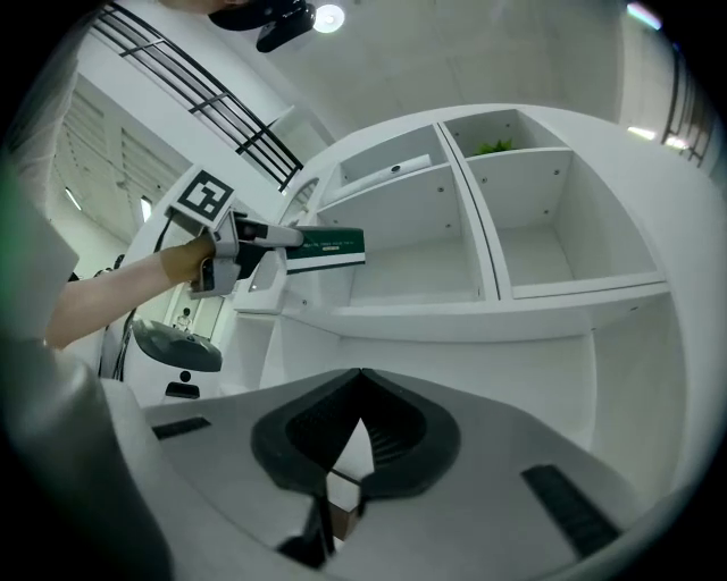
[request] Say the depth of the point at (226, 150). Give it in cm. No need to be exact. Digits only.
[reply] 130
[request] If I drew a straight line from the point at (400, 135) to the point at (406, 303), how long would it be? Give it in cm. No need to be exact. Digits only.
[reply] 59
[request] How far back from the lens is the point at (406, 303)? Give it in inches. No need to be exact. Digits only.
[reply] 19
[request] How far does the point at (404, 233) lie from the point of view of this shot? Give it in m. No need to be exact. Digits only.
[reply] 0.51
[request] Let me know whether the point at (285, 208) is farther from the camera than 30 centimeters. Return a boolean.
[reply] true
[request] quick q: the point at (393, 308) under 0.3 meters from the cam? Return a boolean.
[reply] true
